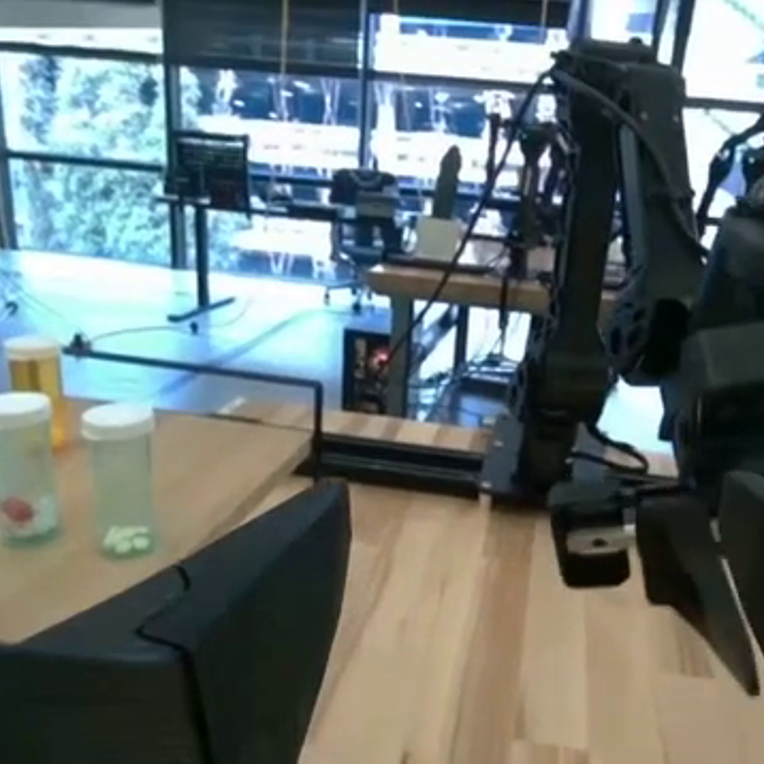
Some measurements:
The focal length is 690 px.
### Check whether the bottle at <11, 415> lies right of the TCP. Answer yes or no.
no

### Moving forward 6.8 centimeters along where it's aimed, does the hand stay short of the bottle at <11, 415>? Answer yes or no.
yes

